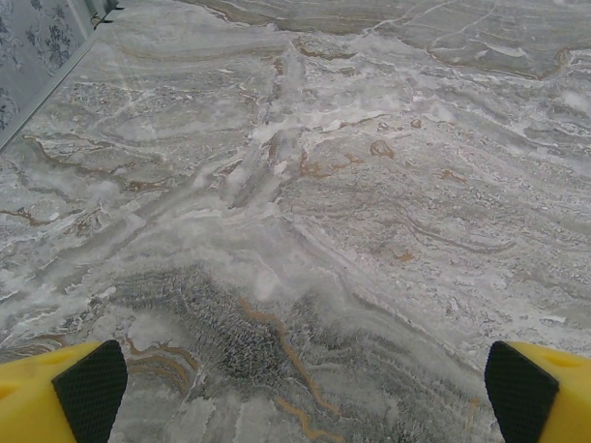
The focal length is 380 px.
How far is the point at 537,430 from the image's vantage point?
7.4cm

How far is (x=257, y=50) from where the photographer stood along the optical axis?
30.3 cm

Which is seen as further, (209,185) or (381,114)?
(381,114)

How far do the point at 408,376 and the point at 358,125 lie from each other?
0.15m

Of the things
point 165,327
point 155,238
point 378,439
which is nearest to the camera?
point 378,439

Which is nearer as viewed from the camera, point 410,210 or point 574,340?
point 574,340

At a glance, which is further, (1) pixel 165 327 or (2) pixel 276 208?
(2) pixel 276 208

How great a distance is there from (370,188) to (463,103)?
102mm

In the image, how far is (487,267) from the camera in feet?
0.57

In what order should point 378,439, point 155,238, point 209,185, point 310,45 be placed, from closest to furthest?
1. point 378,439
2. point 155,238
3. point 209,185
4. point 310,45

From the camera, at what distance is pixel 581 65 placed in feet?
0.89

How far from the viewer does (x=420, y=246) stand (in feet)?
0.60

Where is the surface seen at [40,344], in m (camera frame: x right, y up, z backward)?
(-0.110, -0.053, -0.162)

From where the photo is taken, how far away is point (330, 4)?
1.148 ft

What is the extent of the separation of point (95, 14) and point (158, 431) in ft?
1.41

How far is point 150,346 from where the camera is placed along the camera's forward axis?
0.16 metres

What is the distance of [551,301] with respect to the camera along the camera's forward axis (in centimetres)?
16.4

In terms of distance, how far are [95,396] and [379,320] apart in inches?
4.46

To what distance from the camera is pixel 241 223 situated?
0.20 metres

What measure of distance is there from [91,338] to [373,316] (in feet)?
0.40

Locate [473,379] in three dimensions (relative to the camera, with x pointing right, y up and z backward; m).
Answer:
(0.069, -0.061, -0.146)

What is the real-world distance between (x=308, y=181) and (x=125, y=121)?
5.39 inches

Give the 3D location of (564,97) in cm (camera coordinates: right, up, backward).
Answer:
(18.1, 8.4, -25.1)
